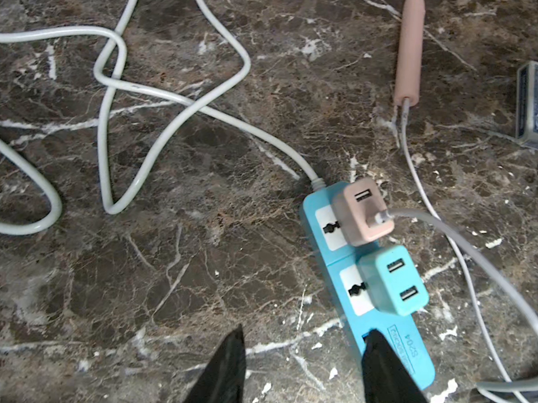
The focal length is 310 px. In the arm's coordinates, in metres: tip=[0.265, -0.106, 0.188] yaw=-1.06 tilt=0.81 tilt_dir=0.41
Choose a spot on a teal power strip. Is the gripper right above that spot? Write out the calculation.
Teal power strip: pixel (338, 255)
Going straight down, the gripper lands at: (276, 307)
Error right in the picture ≈ 0.047 m
Error up in the picture ≈ 0.038 m
Picture right, in the arm's axes = (cos(yaw), sin(yaw)) = (cos(-1.06), sin(-1.06)) = (0.489, -0.872)
Picture up, in the arm's axes = (-sin(yaw), cos(yaw)) = (0.872, 0.489)
Move = error right × picture right + error up × picture up = 0.047 × (0.489, -0.872) + 0.038 × (0.872, 0.489) = (0.056, -0.022) m
Goal = tip + move = (0.265, -0.106) + (0.056, -0.022) = (0.321, -0.128) m
Distance to move = √(0.056² + (-0.022)²) = 0.060 m
Lined up (within 0.02 m)? 0.060 ≥ 0.02, so no
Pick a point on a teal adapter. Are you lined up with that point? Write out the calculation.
Teal adapter: pixel (395, 286)
Going straight down, the gripper lands at: (276, 307)
Error right in the picture ≈ 0.074 m
Error up in the picture ≈ 0.016 m
Picture right, in the arm's axes = (cos(yaw), sin(yaw)) = (cos(-1.06), sin(-1.06)) = (0.489, -0.872)
Picture up, in the arm's axes = (-sin(yaw), cos(yaw)) = (0.872, 0.489)
Move = error right × picture right + error up × picture up = 0.074 × (0.489, -0.872) + 0.016 × (0.872, 0.489) = (0.050, -0.057) m
Goal = tip + move = (0.265, -0.106) + (0.050, -0.057) = (0.315, -0.163) m
Distance to move = √(0.050² + (-0.057)²) = 0.076 m
Lined up (within 0.02 m)? 0.076 ≥ 0.02, so no
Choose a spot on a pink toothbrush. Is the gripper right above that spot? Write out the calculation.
Pink toothbrush: pixel (407, 80)
Going straight down, the gripper lands at: (276, 307)
Error right in the picture ≈ 0.130 m
Error up in the picture ≈ 0.205 m
Picture right, in the arm's axes = (cos(yaw), sin(yaw)) = (cos(-1.06), sin(-1.06)) = (0.489, -0.872)
Picture up, in the arm's axes = (-sin(yaw), cos(yaw)) = (0.872, 0.489)
Move = error right × picture right + error up × picture up = 0.130 × (0.489, -0.872) + 0.205 × (0.872, 0.489) = (0.242, -0.013) m
Goal = tip + move = (0.265, -0.106) + (0.242, -0.013) = (0.507, -0.119) m
Distance to move = √(0.242² + (-0.013)²) = 0.242 m
Lined up (within 0.02 m)? 0.242 ≥ 0.02, so no
